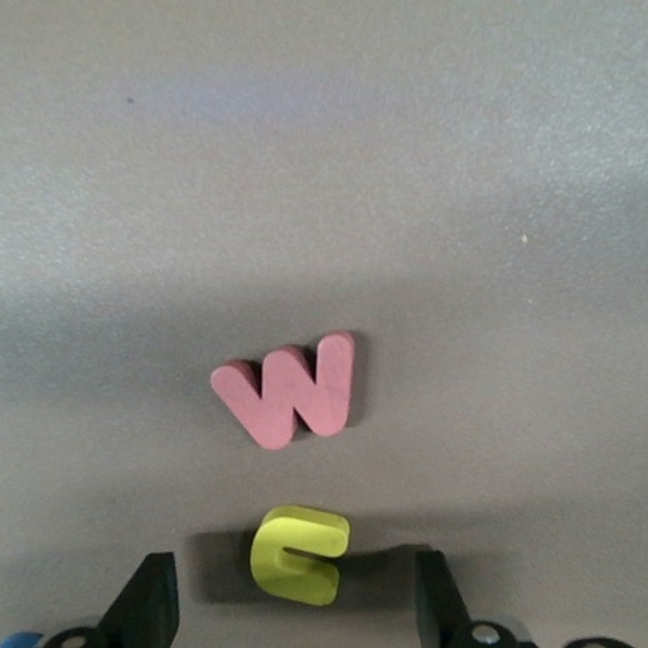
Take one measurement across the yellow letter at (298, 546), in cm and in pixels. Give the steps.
Actual span ≈ 2.5 cm
Opposite edges: (287, 597), (308, 508)
Apparent span = √((308 - 287)² + (597 - 508)²) = 91 px
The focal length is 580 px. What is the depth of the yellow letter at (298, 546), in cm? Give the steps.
Distance from the camera = focal length · actual span / apparent span = 580 · 2.5 / 91 = 15.9 cm
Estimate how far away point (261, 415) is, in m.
0.144
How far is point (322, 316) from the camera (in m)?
0.146
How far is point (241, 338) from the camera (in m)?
0.149
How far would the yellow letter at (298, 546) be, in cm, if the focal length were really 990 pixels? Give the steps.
Distance from the camera = focal length · actual span / apparent span = 990 · 2.5 / 91 = 27.2 cm
